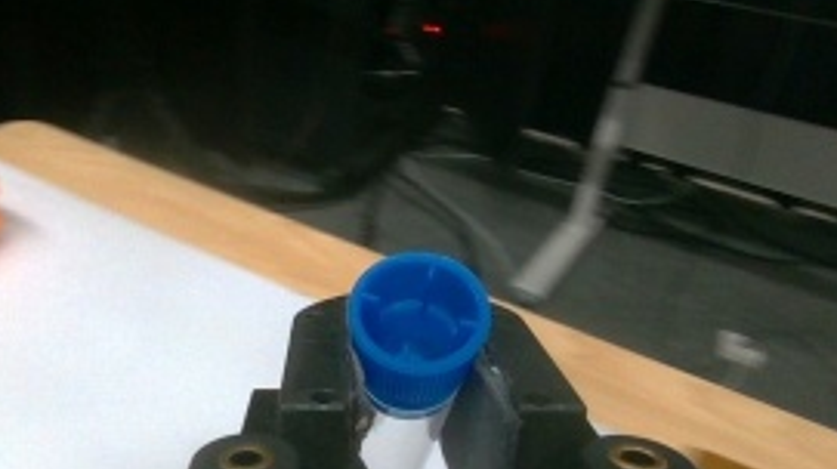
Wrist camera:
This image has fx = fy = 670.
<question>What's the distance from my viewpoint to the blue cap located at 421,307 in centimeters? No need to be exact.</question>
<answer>About 9 cm</answer>
